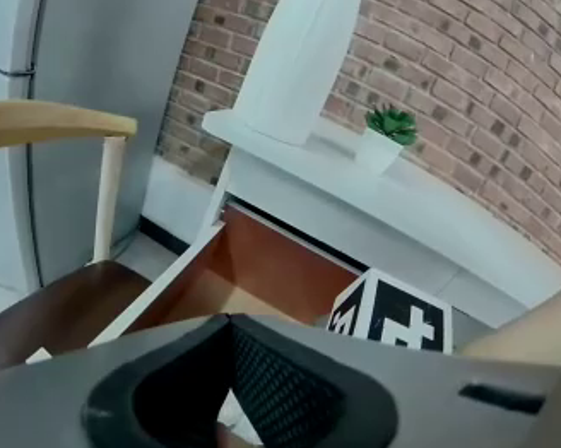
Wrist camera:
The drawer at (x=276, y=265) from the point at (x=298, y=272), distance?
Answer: The 3D distance between the drawer at (x=276, y=265) and the point at (x=298, y=272) comes to 3.3 centimeters.
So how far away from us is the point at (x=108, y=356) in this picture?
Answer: The estimated depth of the point at (x=108, y=356) from the camera is 6.8 centimeters.
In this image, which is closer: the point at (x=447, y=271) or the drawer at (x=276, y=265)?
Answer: Measured from the camera, the closer of the point at (x=447, y=271) and the drawer at (x=276, y=265) is the point at (x=447, y=271).
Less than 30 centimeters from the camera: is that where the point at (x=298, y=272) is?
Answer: No.
